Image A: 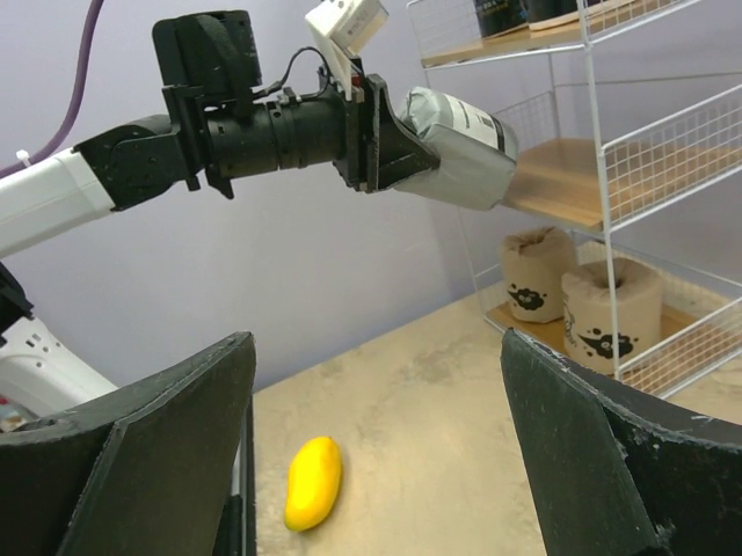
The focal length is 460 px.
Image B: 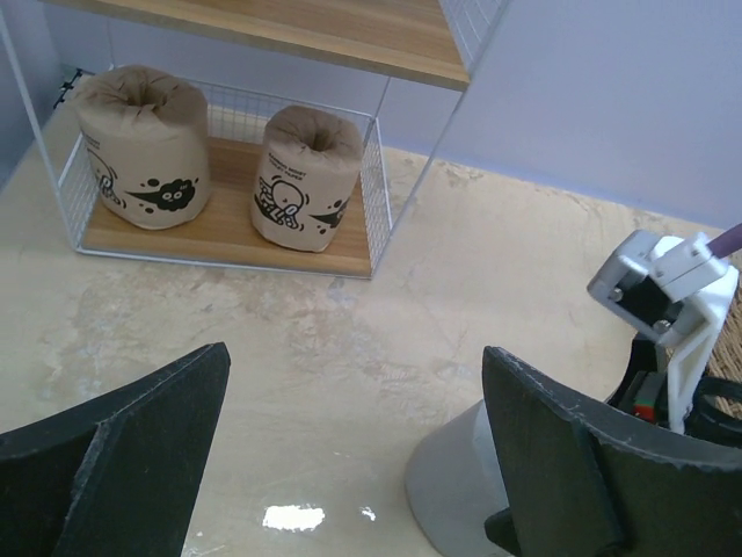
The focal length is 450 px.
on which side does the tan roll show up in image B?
left

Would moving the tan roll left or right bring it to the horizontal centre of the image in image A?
left

